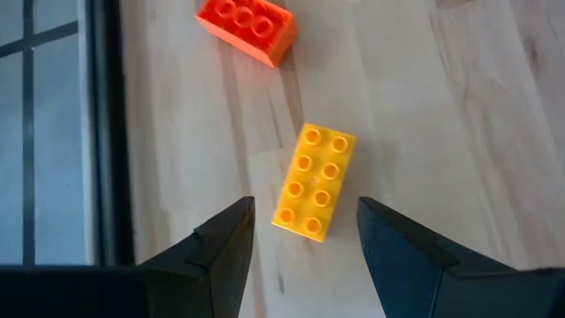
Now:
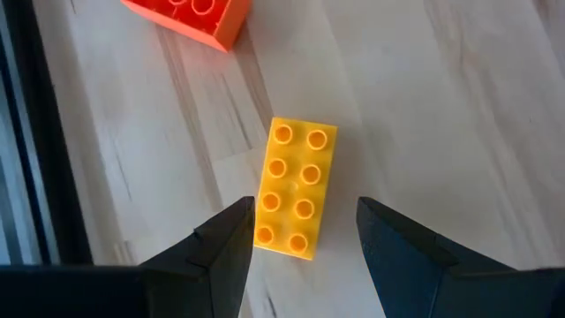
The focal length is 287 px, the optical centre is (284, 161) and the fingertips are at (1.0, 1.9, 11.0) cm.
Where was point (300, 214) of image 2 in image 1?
[318, 202]
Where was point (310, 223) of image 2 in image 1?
[325, 211]
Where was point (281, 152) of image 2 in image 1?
[308, 151]
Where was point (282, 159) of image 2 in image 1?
[309, 156]
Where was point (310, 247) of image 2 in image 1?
[322, 231]
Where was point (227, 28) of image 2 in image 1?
[277, 50]
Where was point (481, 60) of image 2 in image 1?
[482, 100]
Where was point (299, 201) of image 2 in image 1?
[318, 192]
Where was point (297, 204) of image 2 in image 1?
[316, 194]
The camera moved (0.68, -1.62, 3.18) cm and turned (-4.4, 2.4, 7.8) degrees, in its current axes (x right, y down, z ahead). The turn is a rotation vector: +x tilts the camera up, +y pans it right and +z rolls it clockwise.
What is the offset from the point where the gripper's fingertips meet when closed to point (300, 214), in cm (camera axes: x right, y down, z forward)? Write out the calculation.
In image 1: (318, 202)
Lens distortion: small
Without the rotation = (318, 202) rotated by (4.4, -2.4, -7.8) degrees = (309, 176)
Parallax in y = 176 − 214 = -38 px
Pixels from centre = 176 − 161 = 15 px
Depth = (focal length × move down − pixels from centre × move ahead) ÷ parallax = (287 × (-1.62) − 15 × 3.18) ÷ (-38) = (-464.94 − 47.7) ÷ (-38) = -512.64 ÷ (-38) = 13.5 cm
Right of the camera = (x − centre x) × depth ÷ focal length = (300 − 284) × 13.5 ÷ 287 = 0.8 cm
Down from the camera = (y − centre y) × depth ÷ focal length = (214 − 161) × 13.5 ÷ 287 = 2.5 cm
From the fingertips = (right, down, depth) − fingertips = (0.8, 2.5, 13.5) − (1.0, 1.9, 11.0) = (-0.2, 0.6, 2.5) cm
Would the fingertips close on that exact spot? no
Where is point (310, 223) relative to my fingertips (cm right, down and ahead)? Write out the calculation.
In image 1: (325, 211)
Lens distortion: small
Without the rotation = (325, 211) rotated by (4.4, -2.4, -7.8) degrees = (317, 183)
Parallax in y = 183 − 223 = -40 px
Pixels from centre = 183 − 161 = 22 px
Depth = (focal length × move down − pixels from centre × move ahead) ÷ parallax = (287 × (-1.62) − 22 × 3.18) ÷ (-40) = (-464.94 − 69.96) ÷ (-40) = -534.9 ÷ (-40) = 13.4 cm
Right of the camera = (x − centre x) × depth ÷ focal length = (310 − 284) × 13.4 ÷ 287 = 1.2 cm
Down from the camera = (y − centre y) × depth ÷ focal length = (223 − 161) × 13.4 ÷ 287 = 2.9 cm
From the fingertips = (right, down, depth) − fingertips = (1.2, 2.9, 13.4) − (1.0, 1.9, 11.0) = (0.2, 1.0, 2.4) cm
Would the fingertips close on that exact spot? no
